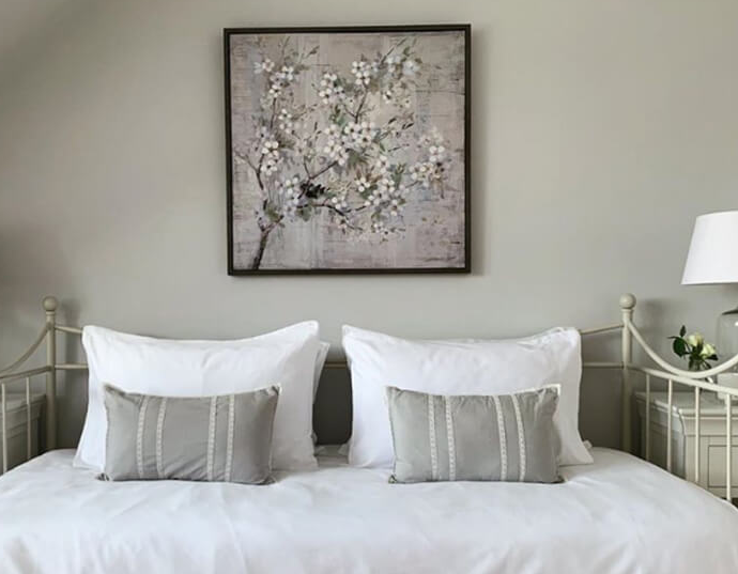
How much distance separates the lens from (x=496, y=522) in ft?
5.54

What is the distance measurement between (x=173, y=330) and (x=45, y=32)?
99 centimetres

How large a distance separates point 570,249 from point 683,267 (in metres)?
0.35

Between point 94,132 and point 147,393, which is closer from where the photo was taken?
point 147,393

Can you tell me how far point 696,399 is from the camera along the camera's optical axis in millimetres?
2092

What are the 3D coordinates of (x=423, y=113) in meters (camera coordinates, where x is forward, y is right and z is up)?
(2.59, 0.16, 0.52)

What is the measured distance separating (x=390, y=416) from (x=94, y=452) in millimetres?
787

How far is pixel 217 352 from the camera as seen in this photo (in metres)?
2.28

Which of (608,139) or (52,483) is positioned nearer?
(52,483)

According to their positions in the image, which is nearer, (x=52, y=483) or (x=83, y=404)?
(x=52, y=483)

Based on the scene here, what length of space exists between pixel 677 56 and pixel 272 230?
1.34 m

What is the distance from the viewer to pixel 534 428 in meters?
2.01

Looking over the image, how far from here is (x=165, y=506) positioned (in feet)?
5.69

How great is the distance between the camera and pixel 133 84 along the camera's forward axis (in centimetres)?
259

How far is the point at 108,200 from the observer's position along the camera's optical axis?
259 cm

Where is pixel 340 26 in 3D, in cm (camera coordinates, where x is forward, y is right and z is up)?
(259, -9, 79)

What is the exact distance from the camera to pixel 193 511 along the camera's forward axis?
1.71 metres

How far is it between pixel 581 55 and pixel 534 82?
6.5 inches

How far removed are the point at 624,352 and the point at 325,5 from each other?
54.6 inches

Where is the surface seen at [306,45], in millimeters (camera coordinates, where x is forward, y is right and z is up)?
(2582, -190, 729)

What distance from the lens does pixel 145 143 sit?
2.59 metres
